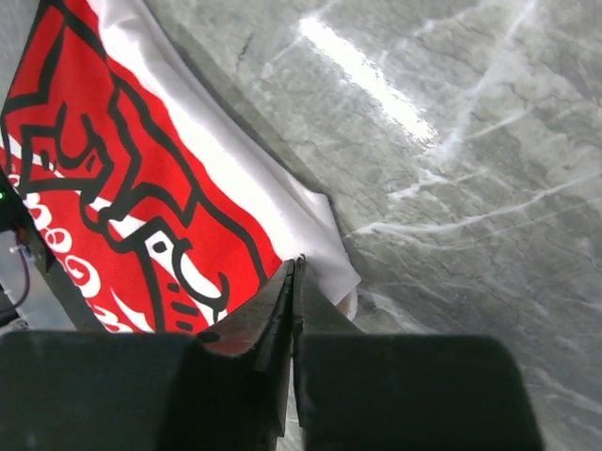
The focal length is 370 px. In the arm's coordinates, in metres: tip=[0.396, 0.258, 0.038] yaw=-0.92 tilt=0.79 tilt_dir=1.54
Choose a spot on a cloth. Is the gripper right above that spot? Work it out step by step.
Cloth: pixel (166, 213)
Where the gripper would land: (327, 249)
Offset right in the image ≈ -0.082 m
Offset up in the image ≈ 0.006 m
Image right, in the arm's axes = (cos(yaw), sin(yaw)) = (cos(-0.92), sin(-0.92)) = (0.606, -0.796)
Image up, in the arm's axes = (-sin(yaw), cos(yaw)) = (0.796, 0.606)
Move = offset right × image right + offset up × image up = -0.082 × (0.606, -0.796) + 0.006 × (0.796, 0.606) = (-0.045, 0.069) m
New position = tip + move = (0.396, 0.258) + (-0.045, 0.069) = (0.351, 0.327) m
Distance to move = √((-0.045)² + 0.069²) = 0.082 m
Lined up (within 0.02 m)? 0.082 ≥ 0.02, so no
